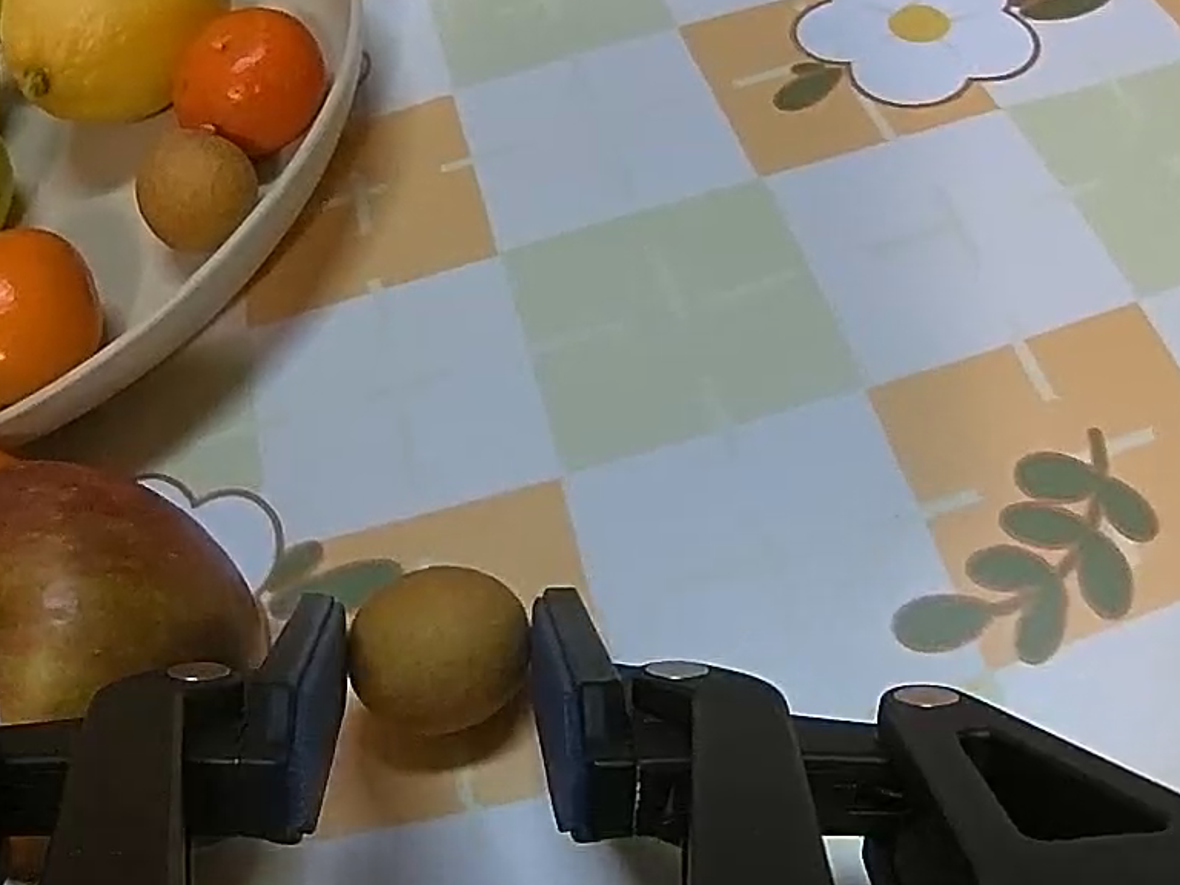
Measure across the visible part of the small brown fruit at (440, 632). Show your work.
Real span ≈ 2.4 cm
Edges: (440, 566), (440, 739)
Apparent span = 739 − 566 = 173 px
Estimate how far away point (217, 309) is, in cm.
23.0
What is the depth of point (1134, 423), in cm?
16.8
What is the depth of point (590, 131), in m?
0.249
